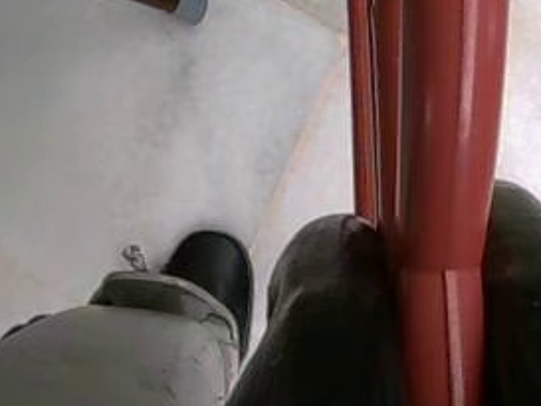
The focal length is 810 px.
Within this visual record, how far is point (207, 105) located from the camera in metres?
0.621

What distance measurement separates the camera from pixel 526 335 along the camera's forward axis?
2.53 inches

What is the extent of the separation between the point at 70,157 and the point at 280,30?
0.612 feet

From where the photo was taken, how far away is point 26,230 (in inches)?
24.33

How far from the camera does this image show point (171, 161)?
0.620 meters

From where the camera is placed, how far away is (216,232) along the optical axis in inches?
24.18

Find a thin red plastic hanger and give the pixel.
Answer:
(448, 48)

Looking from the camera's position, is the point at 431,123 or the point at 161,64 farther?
the point at 161,64

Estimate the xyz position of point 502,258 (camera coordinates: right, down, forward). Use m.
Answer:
(0.021, 0.005, 0.074)

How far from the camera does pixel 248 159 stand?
24.43 inches

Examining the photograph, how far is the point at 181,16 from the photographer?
615 mm

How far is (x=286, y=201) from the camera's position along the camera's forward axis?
0.620m

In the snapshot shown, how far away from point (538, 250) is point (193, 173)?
0.552 m

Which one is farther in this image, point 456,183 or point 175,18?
point 175,18

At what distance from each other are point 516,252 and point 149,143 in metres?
0.560

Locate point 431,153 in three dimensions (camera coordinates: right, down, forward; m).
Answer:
(0.013, -0.004, 0.068)
